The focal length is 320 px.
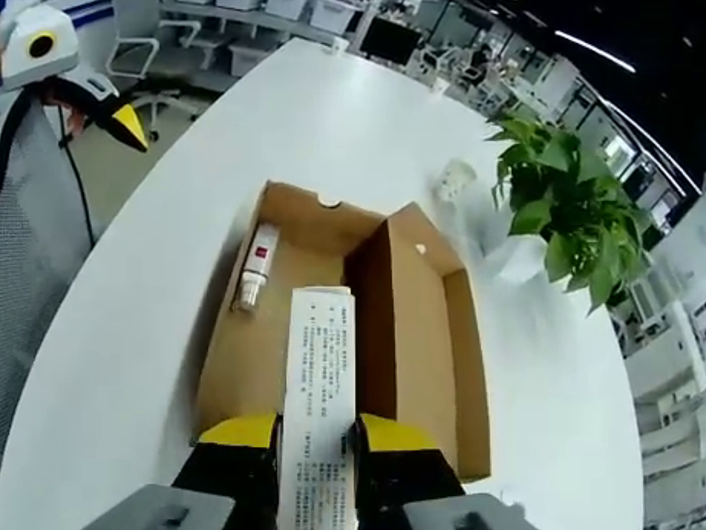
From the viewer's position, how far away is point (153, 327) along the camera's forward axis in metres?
0.28

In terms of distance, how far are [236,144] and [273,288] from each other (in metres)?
0.30

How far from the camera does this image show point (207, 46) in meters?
1.70

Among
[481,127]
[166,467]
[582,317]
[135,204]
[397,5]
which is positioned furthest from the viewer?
[397,5]

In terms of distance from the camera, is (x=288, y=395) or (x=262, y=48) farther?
(x=262, y=48)

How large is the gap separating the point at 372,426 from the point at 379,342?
0.21 metres

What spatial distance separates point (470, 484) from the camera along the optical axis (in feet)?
1.02

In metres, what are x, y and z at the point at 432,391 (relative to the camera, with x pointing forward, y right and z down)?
(0.325, 0.088, 0.136)

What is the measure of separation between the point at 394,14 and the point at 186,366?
666.7 cm

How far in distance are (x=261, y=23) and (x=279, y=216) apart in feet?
6.47

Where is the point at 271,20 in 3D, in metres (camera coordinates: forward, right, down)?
(1.577, -0.470, -1.562)

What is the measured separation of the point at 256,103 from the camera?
0.64 metres

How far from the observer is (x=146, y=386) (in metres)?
0.24

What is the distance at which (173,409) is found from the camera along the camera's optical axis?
0.24 m

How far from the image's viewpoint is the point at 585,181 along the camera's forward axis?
0.39 metres

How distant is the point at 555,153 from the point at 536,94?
6381 mm

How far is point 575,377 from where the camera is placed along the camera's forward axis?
518 mm

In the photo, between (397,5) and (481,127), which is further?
(397,5)

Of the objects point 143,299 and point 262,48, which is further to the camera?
point 262,48

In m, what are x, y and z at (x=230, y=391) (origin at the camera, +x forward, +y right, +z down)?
(0.278, -0.115, 0.122)

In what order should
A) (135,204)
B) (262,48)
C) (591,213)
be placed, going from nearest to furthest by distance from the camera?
(135,204) < (591,213) < (262,48)

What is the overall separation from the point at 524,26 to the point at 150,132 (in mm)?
6665

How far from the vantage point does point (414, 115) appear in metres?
0.98
